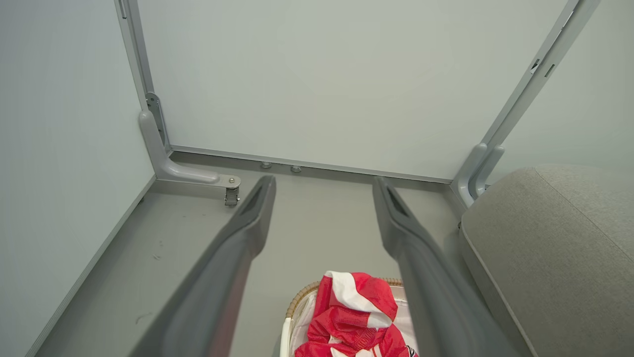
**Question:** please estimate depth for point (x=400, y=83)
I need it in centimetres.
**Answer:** 63.3 cm

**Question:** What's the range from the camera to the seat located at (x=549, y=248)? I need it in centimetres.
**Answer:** 41.3 cm

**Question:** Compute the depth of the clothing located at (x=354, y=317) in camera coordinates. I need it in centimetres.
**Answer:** 36.1 cm

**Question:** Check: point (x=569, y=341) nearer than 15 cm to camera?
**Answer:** no

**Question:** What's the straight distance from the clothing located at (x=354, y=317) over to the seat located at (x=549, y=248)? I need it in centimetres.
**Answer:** 37.8 cm

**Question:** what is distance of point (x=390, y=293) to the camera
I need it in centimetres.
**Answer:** 37.3 cm

